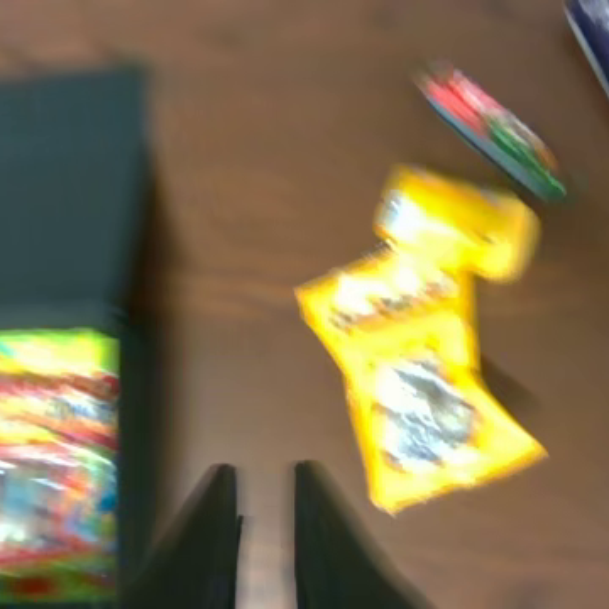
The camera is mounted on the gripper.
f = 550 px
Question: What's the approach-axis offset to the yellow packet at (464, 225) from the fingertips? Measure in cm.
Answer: 27.8 cm

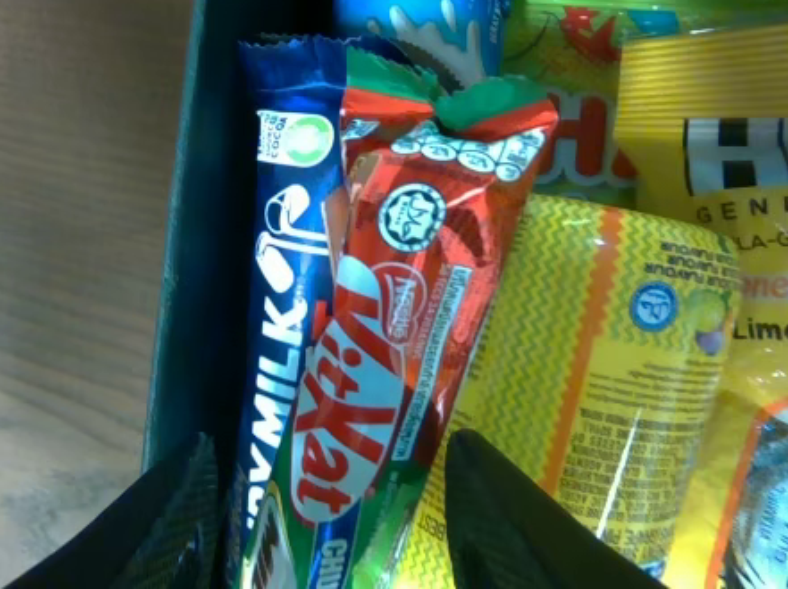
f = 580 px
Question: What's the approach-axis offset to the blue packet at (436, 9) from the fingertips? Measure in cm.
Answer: 6.3 cm

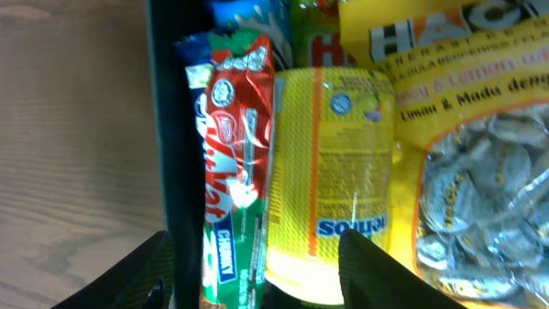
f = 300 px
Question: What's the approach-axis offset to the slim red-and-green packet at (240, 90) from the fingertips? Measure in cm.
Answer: 4.5 cm

